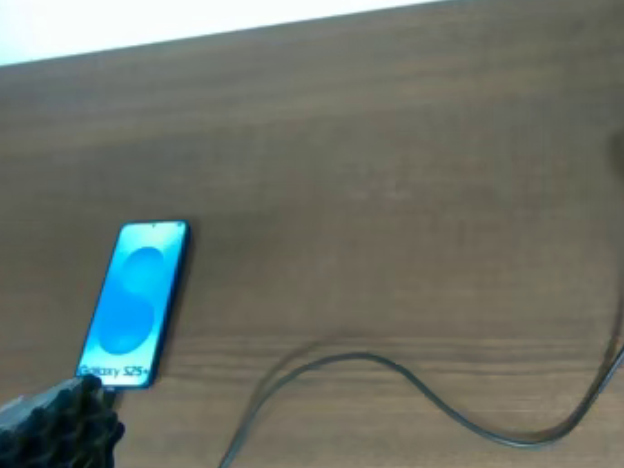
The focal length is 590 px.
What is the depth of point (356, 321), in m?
0.492
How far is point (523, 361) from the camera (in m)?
0.450
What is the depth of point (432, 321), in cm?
47.9
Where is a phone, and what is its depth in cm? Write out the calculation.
Position in the image: (138, 287)
Edges: (111, 387), (161, 222)
Span in the image = sqrt((161 - 111)**2 + (387 - 222)**2) = 172 px
Physical span ~ 15.6 cm
Distance = focal length * physical span / span in the image = 590 * 15.6 / 172 = 53.5 cm
